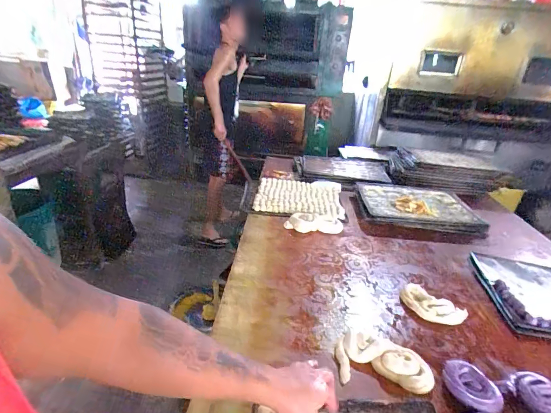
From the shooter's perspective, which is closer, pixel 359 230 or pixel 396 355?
pixel 396 355

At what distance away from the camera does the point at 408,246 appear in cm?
118.9

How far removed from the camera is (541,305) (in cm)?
93.2

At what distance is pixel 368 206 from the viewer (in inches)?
54.10

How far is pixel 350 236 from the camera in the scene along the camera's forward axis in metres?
1.199

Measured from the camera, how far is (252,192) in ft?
4.756

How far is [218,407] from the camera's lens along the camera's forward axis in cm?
57.1

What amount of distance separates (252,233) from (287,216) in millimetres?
154

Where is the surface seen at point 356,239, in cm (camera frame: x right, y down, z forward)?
(29.3, 11.9, 118.3)

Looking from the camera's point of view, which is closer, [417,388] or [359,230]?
[417,388]

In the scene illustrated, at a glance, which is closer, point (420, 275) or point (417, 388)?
point (417, 388)

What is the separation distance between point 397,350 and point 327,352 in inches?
5.99

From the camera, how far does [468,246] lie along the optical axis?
1.259 m

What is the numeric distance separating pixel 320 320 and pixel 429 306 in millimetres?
294

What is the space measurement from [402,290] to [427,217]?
0.465 meters

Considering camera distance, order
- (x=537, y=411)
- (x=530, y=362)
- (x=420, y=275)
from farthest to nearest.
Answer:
(x=420, y=275)
(x=530, y=362)
(x=537, y=411)

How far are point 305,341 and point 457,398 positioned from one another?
324 millimetres

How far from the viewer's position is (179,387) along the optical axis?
1.404 feet

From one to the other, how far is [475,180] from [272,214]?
1.092 metres

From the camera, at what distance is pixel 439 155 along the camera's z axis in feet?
5.998

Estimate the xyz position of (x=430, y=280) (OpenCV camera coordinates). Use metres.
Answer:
(0.477, 0.227, 1.004)

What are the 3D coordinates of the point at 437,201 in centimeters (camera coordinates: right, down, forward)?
(70.4, -2.2, 141.7)

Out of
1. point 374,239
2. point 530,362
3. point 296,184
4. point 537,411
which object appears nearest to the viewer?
point 537,411
